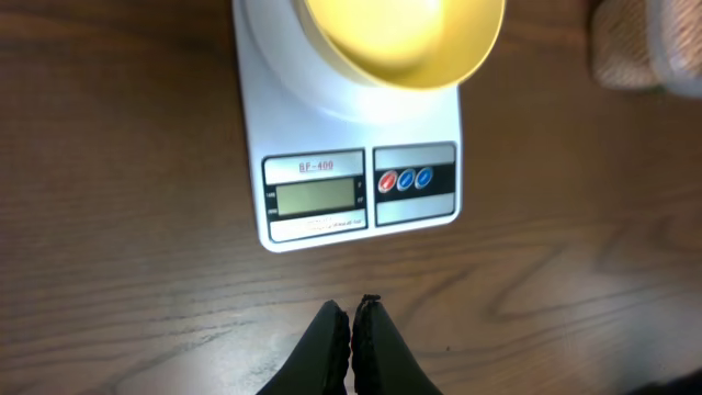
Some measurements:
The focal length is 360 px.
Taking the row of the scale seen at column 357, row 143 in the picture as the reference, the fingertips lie below it.
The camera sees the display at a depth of 23 centimetres.
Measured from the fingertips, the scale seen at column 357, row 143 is 16 centimetres away.
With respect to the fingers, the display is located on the left.
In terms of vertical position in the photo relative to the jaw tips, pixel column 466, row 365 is further down.
